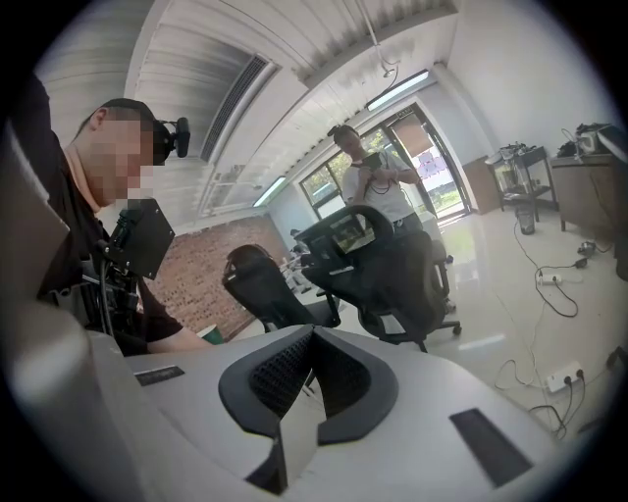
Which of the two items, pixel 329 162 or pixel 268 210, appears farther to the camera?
pixel 268 210

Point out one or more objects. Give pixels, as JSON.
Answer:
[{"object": "standing person", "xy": [367, 181]}]

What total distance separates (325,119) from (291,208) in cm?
346.2

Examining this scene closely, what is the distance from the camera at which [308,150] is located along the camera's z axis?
4.273 metres

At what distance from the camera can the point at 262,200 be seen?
4788mm

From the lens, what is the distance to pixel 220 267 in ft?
14.469

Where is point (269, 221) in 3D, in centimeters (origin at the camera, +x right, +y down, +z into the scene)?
(-172.5, -127.2, 651.4)

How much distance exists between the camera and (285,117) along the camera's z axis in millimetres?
2255

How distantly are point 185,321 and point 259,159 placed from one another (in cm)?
496.3

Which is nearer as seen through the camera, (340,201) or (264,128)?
(264,128)

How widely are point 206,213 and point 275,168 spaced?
2633mm

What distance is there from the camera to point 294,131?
315.6 cm

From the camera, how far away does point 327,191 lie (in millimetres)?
5173

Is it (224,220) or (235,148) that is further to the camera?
(224,220)

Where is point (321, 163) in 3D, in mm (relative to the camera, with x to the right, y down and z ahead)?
(496, -3057, 4802)

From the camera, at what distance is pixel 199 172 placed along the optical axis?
2.720m

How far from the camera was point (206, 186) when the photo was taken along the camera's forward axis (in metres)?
3.150

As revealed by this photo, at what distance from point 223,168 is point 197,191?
55.55 inches
